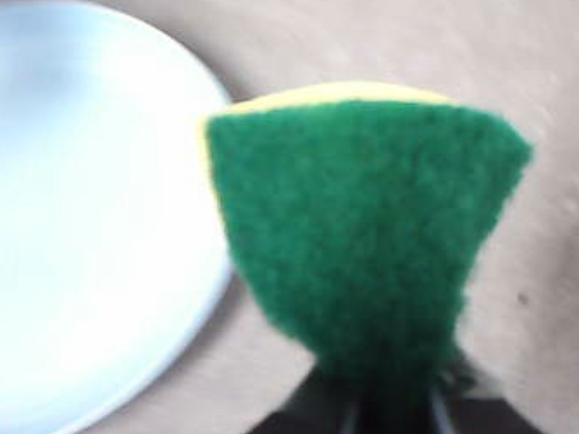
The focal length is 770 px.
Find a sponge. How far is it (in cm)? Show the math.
Pixel: (361, 204)
Edges: (210, 169), (469, 268)
Size in the image = √((469 - 210)² + (268 - 169)²) = 277 px
Actual size ≈ 3.8 cm
Depth = focal length × actual size / size in the image = 770 × 3.8 / 277 = 10.6 cm
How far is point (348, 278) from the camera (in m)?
0.103
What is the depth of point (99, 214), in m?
0.331
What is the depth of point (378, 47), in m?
0.369
